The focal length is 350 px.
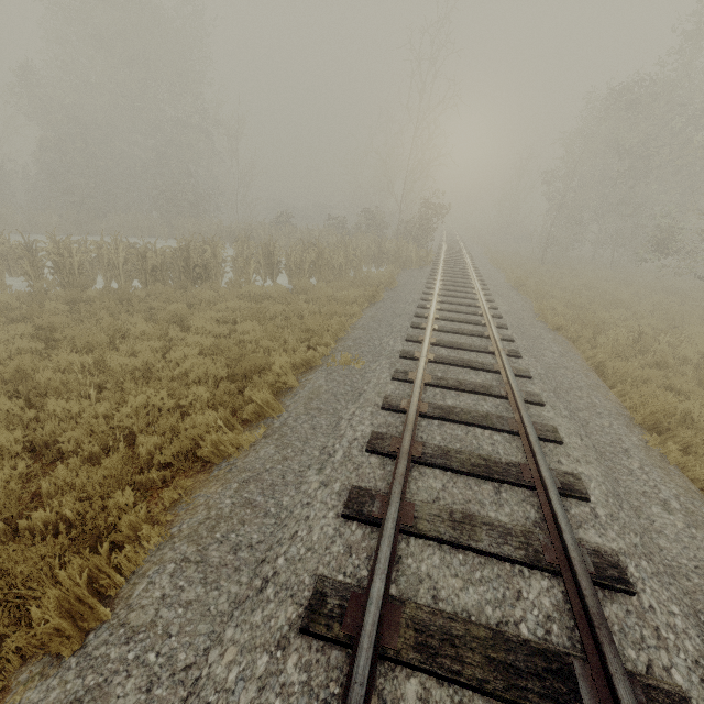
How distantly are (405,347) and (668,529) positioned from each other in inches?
196

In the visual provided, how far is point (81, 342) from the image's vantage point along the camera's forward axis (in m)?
7.16

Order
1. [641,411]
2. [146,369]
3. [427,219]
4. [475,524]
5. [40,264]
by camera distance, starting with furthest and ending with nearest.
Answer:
1. [427,219]
2. [40,264]
3. [146,369]
4. [641,411]
5. [475,524]

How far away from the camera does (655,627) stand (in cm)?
266

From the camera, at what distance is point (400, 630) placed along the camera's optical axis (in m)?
2.48

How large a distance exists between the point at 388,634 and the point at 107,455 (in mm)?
4472

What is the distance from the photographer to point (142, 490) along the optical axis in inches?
173

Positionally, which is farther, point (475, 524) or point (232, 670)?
point (475, 524)

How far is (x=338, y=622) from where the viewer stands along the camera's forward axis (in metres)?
2.50

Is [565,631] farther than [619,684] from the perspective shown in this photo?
Yes

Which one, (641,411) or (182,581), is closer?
(182,581)

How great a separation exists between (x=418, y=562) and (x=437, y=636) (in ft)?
1.94

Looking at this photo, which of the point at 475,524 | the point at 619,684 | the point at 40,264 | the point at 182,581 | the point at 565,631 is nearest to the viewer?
the point at 619,684

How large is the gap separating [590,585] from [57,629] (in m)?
3.90

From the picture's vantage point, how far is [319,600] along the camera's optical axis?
2.63m

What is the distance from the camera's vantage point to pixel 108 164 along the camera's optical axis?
89.6 ft

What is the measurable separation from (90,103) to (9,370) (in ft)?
110

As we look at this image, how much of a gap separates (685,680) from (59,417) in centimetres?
732

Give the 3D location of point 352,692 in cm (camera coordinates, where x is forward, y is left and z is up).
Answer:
(201, 0, -194)

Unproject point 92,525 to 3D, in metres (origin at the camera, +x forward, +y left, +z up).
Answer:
(3.55, 2.61, -1.75)

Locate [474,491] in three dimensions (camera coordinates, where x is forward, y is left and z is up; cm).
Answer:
(385, -134, -152)

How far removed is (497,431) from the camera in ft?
16.1

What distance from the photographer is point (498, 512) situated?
360 cm
